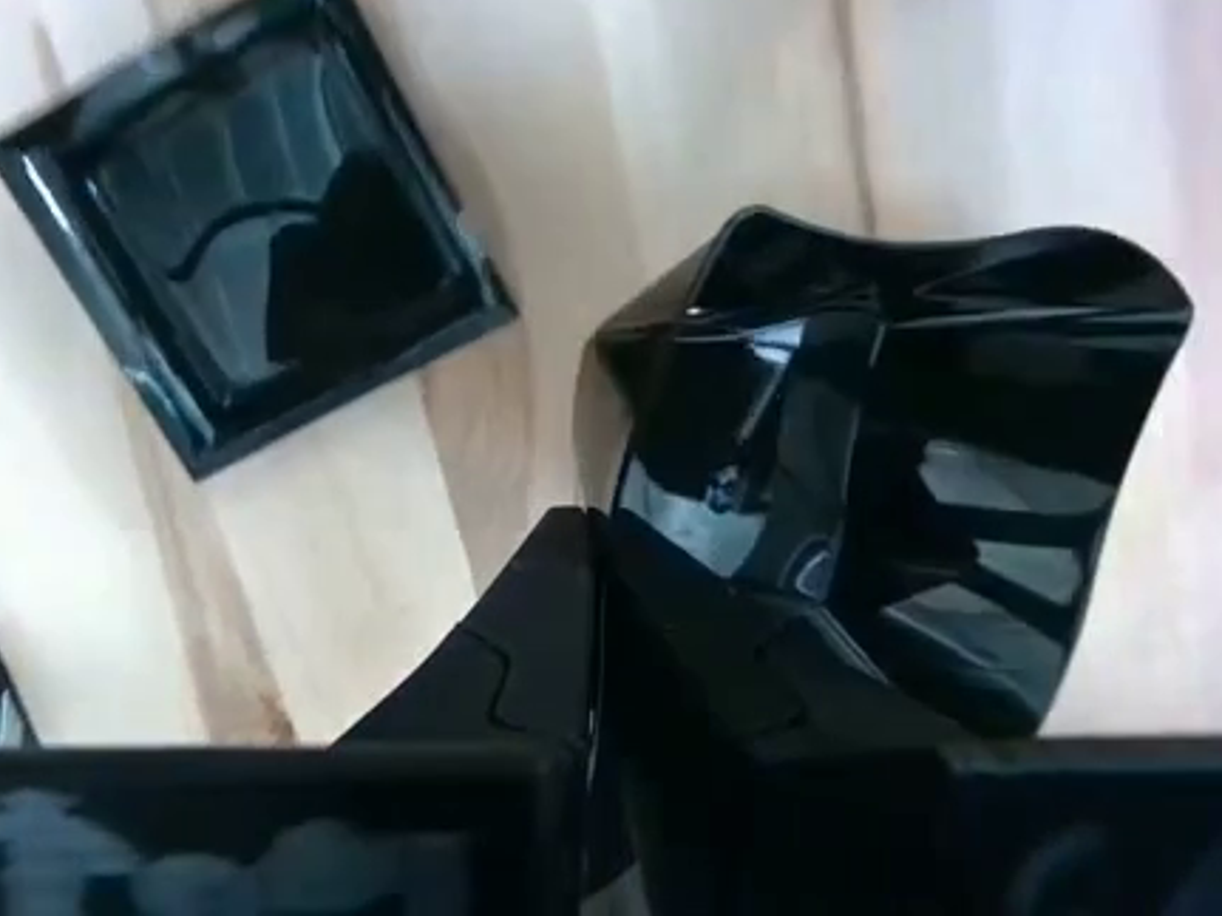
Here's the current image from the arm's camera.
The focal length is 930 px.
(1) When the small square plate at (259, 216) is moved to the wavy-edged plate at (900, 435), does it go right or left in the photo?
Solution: right
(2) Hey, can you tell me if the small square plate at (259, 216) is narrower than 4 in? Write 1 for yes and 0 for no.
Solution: 1
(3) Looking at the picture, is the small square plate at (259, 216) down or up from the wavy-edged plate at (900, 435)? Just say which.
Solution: up
